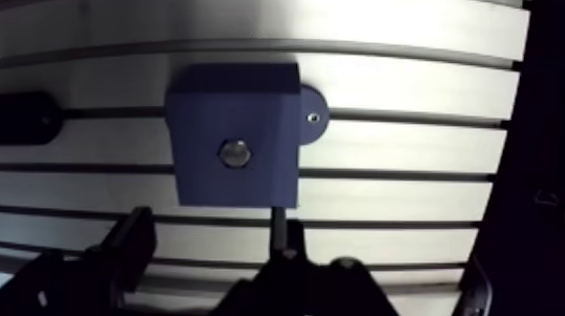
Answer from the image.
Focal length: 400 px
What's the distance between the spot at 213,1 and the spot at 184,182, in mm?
roughly 123 millimeters

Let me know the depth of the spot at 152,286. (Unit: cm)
roughly 37.1 centimeters

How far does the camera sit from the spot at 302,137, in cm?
roughly 28.8 centimeters

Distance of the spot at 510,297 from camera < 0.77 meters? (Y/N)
N

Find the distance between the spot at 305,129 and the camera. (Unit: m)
roughly 0.287 meters

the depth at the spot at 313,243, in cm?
roughly 34.9 centimeters

